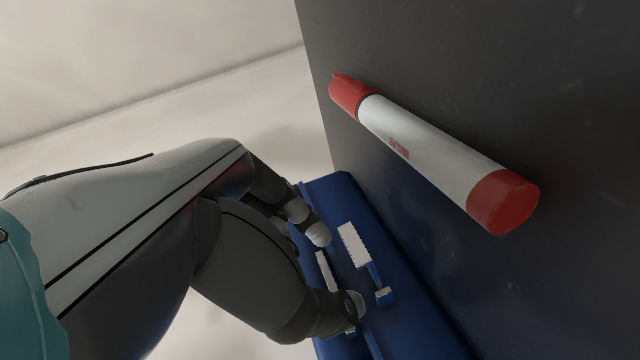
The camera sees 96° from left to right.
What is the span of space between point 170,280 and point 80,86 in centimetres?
144.2

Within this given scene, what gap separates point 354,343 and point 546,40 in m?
0.165

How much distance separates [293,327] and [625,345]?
0.291 feet

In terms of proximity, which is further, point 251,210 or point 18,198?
point 251,210

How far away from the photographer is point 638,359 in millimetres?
70

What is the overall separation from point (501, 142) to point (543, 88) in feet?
0.069

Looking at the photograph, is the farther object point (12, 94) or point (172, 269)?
point (12, 94)

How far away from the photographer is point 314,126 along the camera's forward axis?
77.4 centimetres

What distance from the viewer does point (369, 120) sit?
13.5 centimetres

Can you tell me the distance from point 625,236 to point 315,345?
155 millimetres

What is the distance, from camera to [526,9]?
64 mm

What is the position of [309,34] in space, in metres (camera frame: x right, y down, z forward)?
(-0.009, -0.124, 0.245)

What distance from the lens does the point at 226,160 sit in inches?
4.26

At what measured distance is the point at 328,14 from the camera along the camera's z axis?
183 mm

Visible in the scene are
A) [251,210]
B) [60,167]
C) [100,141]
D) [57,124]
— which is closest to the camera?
[251,210]

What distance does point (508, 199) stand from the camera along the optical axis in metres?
0.075

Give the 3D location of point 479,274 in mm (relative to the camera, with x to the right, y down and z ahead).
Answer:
(70, 41, 126)

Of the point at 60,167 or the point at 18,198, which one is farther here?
the point at 60,167

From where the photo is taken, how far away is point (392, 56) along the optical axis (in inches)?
4.98

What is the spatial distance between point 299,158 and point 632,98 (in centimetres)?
64.3

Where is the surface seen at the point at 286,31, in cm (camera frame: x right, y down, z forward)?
(-14.5, -64.1, 124.0)

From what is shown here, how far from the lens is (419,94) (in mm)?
117

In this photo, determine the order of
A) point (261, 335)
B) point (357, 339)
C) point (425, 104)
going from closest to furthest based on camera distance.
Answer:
point (425, 104) → point (357, 339) → point (261, 335)
